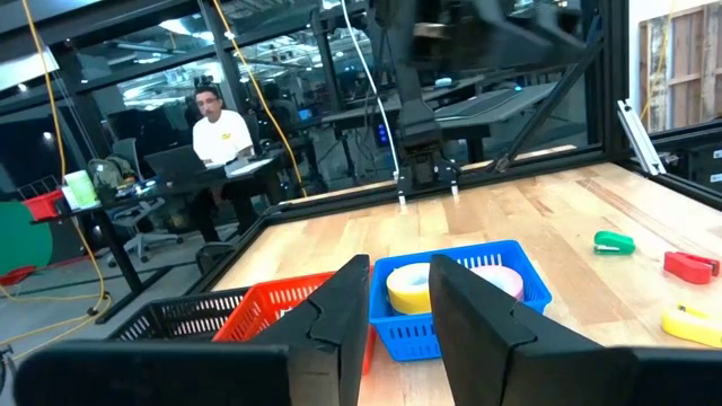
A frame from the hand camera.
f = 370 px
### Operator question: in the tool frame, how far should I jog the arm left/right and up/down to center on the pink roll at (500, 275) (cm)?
right: 11.6 cm and down: 12.1 cm

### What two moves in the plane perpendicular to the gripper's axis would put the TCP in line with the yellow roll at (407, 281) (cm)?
right: 3.3 cm and down: 14.2 cm

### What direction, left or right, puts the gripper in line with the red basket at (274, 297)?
left

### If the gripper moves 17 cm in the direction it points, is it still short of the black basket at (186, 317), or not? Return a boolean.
true

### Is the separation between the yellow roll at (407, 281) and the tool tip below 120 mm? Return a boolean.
false

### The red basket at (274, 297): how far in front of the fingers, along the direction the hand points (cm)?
27.1 cm

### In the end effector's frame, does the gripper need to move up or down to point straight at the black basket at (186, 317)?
down

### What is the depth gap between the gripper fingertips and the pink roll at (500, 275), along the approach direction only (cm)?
20.2 cm

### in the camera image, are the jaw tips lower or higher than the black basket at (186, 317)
higher

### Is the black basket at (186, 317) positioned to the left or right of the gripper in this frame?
left

